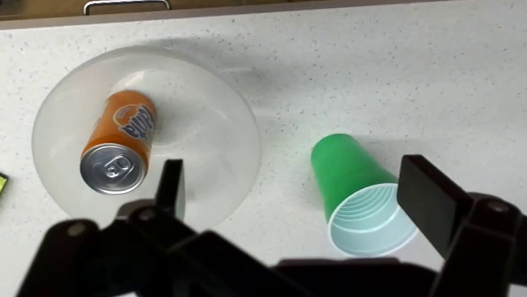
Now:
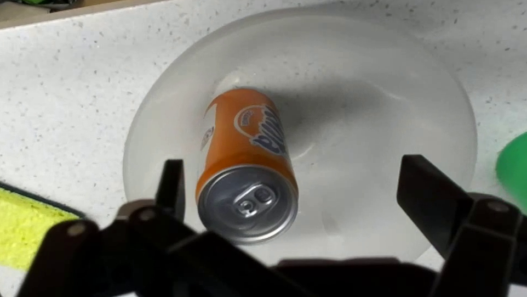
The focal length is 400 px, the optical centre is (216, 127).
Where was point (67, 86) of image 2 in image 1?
out of view
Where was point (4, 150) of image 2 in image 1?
out of view
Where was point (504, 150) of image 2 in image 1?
[315, 147]
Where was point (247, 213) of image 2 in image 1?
[112, 174]
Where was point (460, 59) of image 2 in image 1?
[280, 82]
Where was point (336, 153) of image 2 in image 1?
[199, 142]
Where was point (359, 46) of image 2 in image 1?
[212, 68]
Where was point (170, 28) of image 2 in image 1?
[78, 44]
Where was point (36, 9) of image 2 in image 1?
out of view
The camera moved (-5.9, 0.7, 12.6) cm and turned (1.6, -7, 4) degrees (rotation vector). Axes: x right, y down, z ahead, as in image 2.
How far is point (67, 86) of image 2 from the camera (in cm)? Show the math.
In image 1: out of view, so can't triangulate
Estimated depth ≈ 29.5 cm
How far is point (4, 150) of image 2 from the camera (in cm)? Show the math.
In image 1: out of view, so can't triangulate
Estimated depth ≈ 31.9 cm
